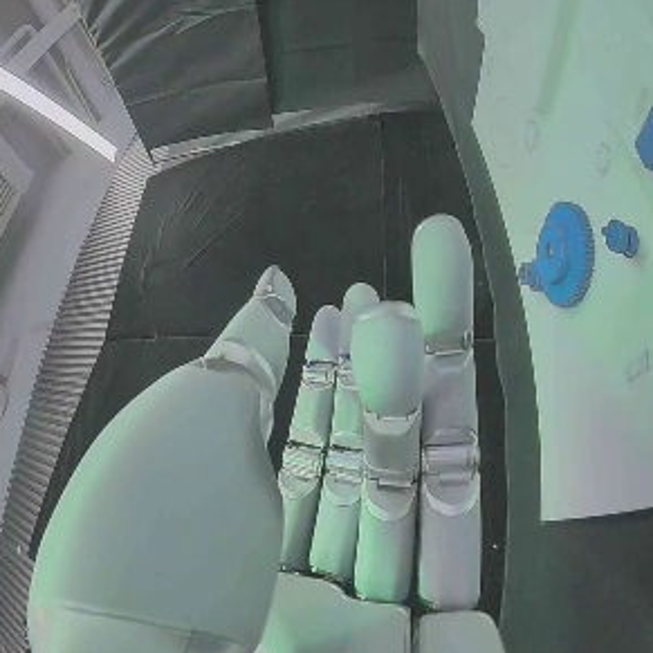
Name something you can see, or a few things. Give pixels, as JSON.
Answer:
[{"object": "gear", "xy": [557, 247]}, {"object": "board", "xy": [604, 382]}]

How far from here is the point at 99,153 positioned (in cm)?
156.2

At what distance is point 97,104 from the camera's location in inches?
79.45

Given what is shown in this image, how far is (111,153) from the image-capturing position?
162.7 centimetres

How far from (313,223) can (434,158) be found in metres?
0.443

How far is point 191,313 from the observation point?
0.918 meters

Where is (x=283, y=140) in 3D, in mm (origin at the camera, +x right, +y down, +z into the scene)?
(-144, -600, 1155)

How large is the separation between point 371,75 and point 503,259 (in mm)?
998

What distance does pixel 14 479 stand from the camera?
83.6 centimetres

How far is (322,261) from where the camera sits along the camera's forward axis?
89.9cm

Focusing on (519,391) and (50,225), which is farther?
(50,225)

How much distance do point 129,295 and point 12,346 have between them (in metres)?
1.083

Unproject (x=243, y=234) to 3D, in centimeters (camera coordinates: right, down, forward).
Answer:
(-27.1, -25.5, 100.0)

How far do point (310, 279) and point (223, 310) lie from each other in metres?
0.277

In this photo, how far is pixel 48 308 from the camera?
1.201 metres

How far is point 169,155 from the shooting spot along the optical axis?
1345 mm

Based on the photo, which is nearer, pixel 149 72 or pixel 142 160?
pixel 149 72
